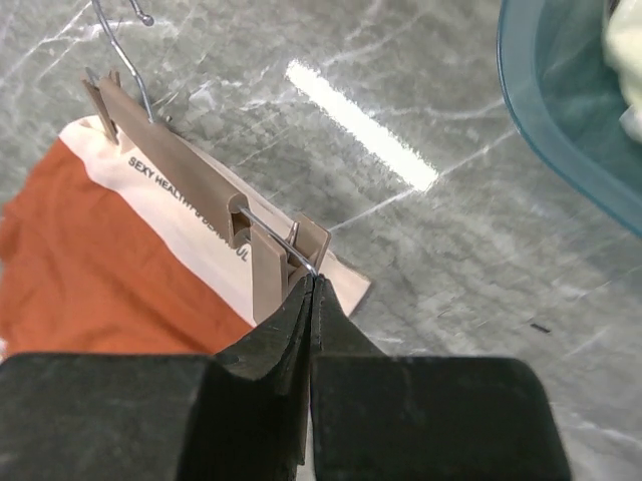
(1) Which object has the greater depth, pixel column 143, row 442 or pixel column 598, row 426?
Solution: pixel column 598, row 426
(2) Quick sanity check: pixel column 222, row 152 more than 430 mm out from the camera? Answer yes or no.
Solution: no
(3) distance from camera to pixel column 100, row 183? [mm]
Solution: 334 mm
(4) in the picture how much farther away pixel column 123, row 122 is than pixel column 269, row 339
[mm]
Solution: 160 mm
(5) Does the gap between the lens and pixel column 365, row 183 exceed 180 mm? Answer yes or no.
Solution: yes
